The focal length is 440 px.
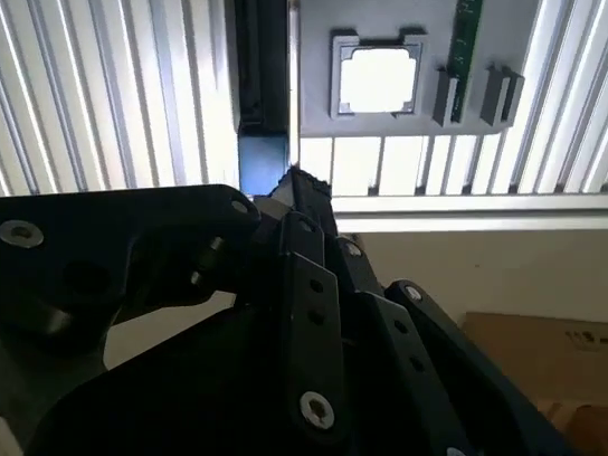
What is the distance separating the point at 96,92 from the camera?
0.31m

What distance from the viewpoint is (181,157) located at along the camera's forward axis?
34.7 cm

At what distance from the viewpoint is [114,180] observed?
1.170 ft

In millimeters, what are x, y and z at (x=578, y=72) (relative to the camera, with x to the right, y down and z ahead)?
(199, -113, 322)

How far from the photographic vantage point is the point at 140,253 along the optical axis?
0.294 ft

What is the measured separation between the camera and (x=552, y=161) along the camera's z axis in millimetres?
362

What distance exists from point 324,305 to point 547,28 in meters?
0.31

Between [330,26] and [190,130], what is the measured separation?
0.13m

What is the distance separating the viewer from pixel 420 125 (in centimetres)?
33.0

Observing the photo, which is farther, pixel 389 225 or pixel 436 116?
pixel 389 225

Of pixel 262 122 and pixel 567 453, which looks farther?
pixel 262 122

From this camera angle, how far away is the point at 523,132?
0.34 metres

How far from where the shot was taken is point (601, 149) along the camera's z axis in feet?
1.18

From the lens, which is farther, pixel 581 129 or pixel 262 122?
pixel 581 129

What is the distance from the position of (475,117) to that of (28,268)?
0.32m

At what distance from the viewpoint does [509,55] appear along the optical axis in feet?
1.01

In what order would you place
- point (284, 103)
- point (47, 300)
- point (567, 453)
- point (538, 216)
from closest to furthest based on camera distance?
point (47, 300) < point (567, 453) < point (284, 103) < point (538, 216)

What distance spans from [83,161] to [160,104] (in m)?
0.08

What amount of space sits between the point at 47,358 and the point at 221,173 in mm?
298

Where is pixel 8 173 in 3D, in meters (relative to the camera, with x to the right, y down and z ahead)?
(-0.242, -0.044, 0.348)

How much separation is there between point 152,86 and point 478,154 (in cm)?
25.7

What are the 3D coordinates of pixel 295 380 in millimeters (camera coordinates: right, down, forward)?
(-1, 23, 68)

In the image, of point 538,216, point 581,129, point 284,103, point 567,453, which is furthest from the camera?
point 538,216
